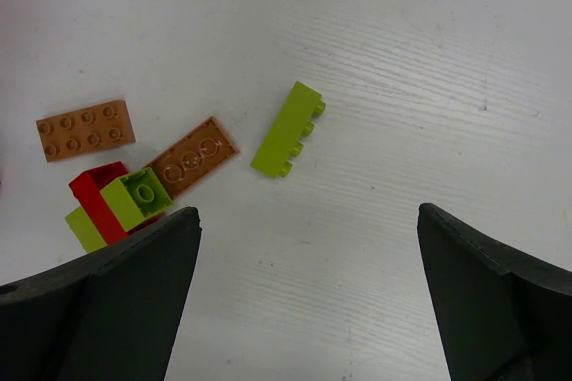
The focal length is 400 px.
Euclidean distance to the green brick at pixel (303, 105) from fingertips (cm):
12.0
